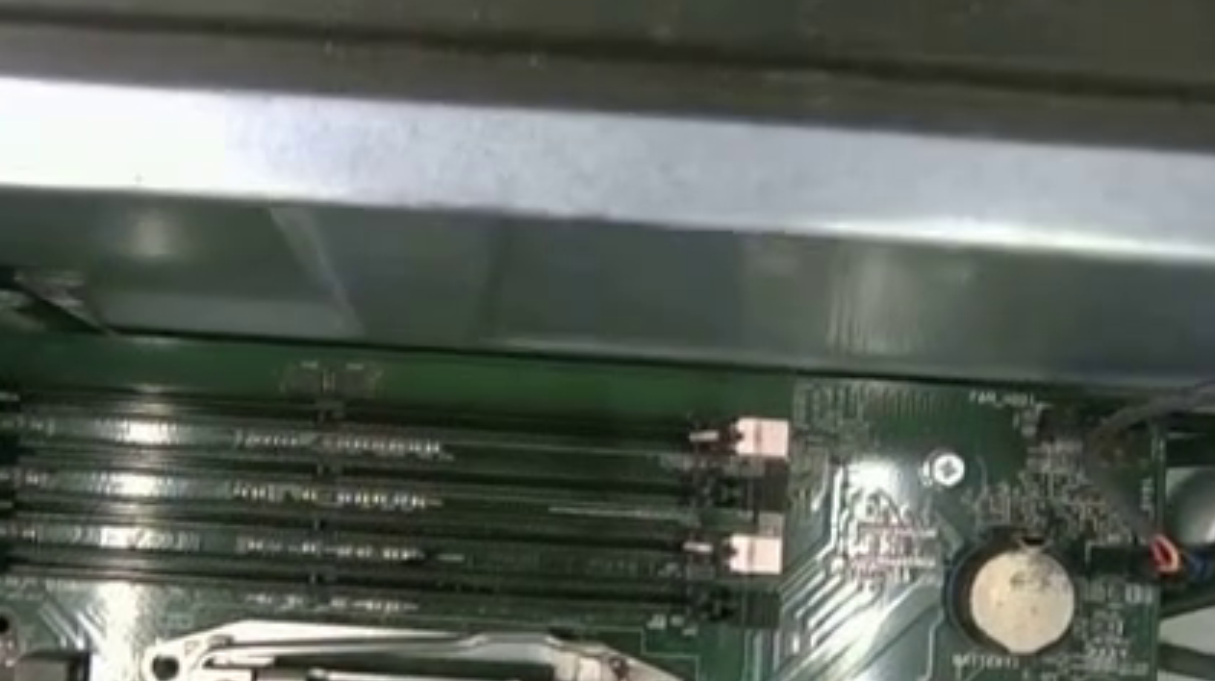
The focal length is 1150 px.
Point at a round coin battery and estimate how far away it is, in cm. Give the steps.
Pixel: (1017, 592)
Edges: (953, 598), (1077, 598)
Apparent span = 1077 - 953 = 124 px
Actual span ≈ 2.3 cm
Depth = focal length * actual span / apparent span = 1150 * 2.3 / 124 = 21.3 cm
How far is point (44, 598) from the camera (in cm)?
21.7
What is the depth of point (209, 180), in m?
0.070
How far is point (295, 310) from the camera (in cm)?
19.1
